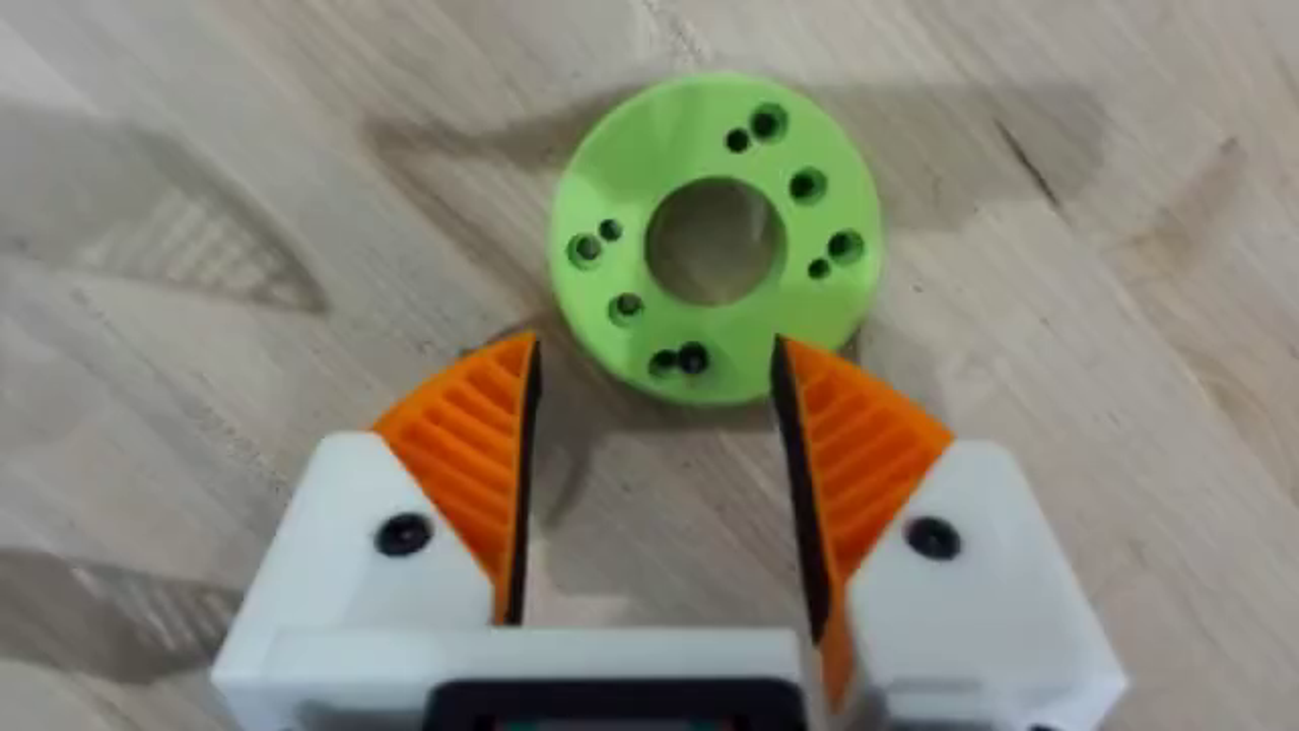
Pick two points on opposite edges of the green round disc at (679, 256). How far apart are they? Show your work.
Physical span: about 8.8 cm
Edge pixels: (573, 325), (853, 146)
Span in pixels = sqrt((853 - 573)^2 + (325 - 146)^2) = 332 px
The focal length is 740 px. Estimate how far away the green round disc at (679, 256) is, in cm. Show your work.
Depth = focal length * physical span / span in pixels = 740 * 8.8 / 332 = 19.6 cm
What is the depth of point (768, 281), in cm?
20.6
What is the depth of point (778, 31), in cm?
20.7
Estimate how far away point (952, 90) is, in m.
0.209
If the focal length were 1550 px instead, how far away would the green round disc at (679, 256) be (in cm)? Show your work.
Depth = focal length * physical span / span in pixels = 1550 * 8.8 / 332 = 41.1 cm
